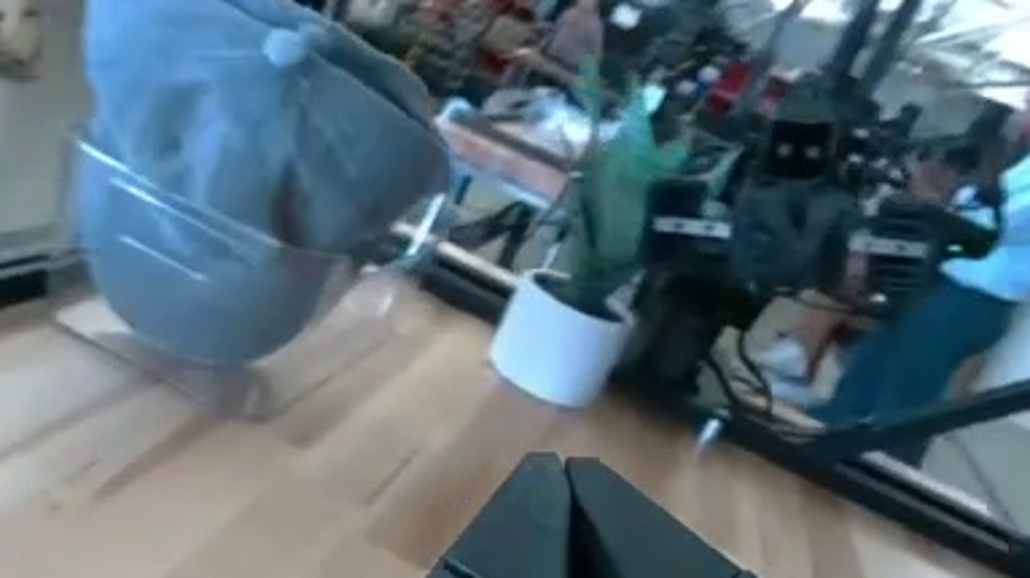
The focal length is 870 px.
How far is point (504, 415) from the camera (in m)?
0.643
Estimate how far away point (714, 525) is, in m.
0.610
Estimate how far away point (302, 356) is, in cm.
60.0
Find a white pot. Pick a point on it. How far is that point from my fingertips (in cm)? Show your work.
Where the fingertips would meet: at (579, 505), depth: about 11.0 cm
White pot: at (555, 342), depth: about 68.2 cm
Ahead = object depth - fingertip depth = 68.2 - 11.0 = 57.2 cm
Right of the fingertips: about 3.4 cm
Down from the fingertips: about -2.7 cm
Total distance = sqrt(ahead^2 + right^2 + down^2) = sqrt(57.2^2 + 3.4^2 + (-2.7)^2) = 57.4 cm
